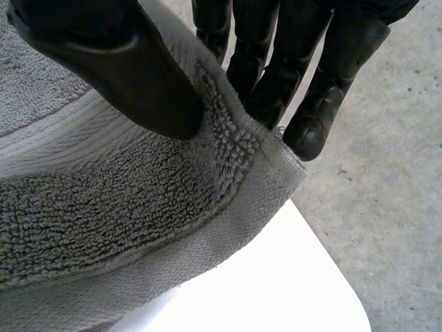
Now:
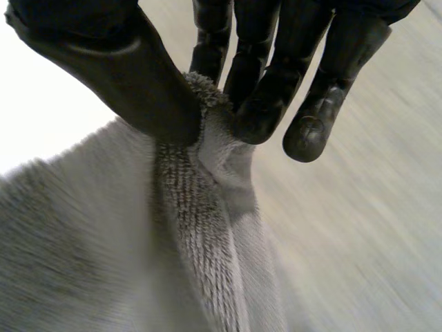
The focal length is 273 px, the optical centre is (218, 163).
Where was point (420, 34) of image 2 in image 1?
out of view
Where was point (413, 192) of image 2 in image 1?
out of view
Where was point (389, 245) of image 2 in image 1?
out of view
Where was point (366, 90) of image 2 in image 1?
out of view
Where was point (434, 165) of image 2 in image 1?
out of view
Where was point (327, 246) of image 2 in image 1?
[441, 220]
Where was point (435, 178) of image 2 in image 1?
out of view
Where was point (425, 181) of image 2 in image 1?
out of view
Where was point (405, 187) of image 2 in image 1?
out of view
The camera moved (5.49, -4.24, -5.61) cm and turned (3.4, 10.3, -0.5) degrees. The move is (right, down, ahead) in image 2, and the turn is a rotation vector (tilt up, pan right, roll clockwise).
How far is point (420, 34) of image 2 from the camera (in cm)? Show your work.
Match in image 1: out of view, so can't triangulate
Estimated depth ≈ 46.2 cm
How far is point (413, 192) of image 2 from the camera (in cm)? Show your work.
Match in image 1: out of view, so can't triangulate
Estimated depth ≈ 48.3 cm
